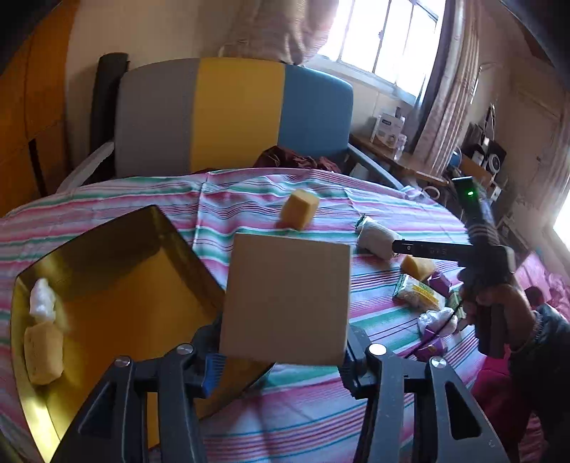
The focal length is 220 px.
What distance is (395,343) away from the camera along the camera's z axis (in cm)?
24.4

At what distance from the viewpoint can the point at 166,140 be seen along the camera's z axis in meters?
0.762

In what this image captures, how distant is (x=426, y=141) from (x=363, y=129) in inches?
21.82

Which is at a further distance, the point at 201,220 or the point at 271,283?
the point at 201,220

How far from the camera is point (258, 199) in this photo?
0.425 m

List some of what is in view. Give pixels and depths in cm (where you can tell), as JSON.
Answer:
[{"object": "white wad", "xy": [43, 297]}, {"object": "white cardboard box", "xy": [285, 299], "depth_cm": 8.1}, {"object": "yellow sponge", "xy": [43, 353]}, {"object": "gold tray", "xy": [107, 285], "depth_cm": 22.6}]

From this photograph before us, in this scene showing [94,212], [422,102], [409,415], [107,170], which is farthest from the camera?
[422,102]

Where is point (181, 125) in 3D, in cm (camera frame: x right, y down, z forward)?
(-41.4, -51.7, 74.8)

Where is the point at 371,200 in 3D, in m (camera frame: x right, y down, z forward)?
(0.248, -0.132, 0.547)

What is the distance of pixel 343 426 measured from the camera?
15.9 centimetres

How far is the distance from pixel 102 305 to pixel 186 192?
27.4cm

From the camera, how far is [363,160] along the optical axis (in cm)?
91.3

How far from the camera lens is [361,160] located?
0.929m

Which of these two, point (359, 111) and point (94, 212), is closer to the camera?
point (94, 212)

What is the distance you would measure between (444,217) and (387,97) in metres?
1.100

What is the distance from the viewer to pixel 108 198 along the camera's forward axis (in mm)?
356

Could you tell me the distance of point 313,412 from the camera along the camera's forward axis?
0.169 meters

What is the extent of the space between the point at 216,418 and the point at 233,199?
36.3 cm
